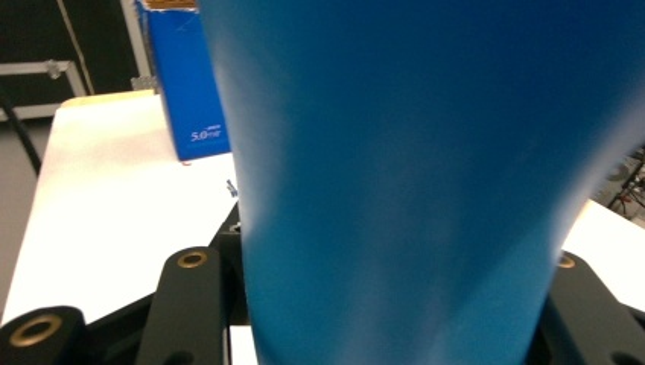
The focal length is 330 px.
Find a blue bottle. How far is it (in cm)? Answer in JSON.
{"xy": [435, 119], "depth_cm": 4.2}
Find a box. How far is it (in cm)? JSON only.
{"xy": [171, 22], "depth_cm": 30.5}
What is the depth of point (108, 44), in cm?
143.7
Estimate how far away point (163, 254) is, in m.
0.277
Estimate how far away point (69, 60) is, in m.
1.463
